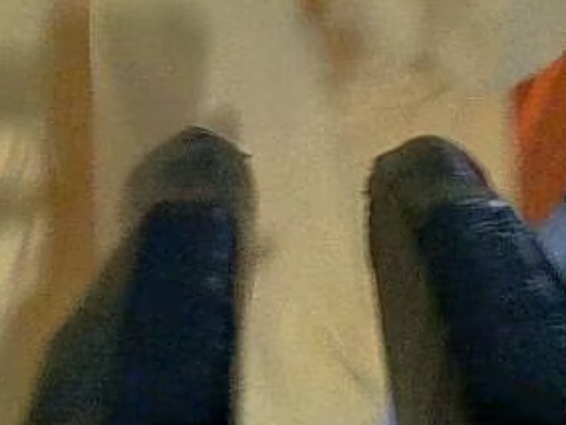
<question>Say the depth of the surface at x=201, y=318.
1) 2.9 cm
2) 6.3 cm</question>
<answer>2)</answer>
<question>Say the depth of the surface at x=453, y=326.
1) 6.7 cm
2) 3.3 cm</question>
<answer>1)</answer>
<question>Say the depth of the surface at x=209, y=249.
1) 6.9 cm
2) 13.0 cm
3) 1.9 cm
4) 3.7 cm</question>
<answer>1)</answer>
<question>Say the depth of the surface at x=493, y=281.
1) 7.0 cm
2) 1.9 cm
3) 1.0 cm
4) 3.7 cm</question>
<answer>1)</answer>
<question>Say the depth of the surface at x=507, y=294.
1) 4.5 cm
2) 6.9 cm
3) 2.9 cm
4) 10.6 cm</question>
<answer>2)</answer>
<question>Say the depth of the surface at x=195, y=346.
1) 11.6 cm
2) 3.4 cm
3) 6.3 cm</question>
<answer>3)</answer>
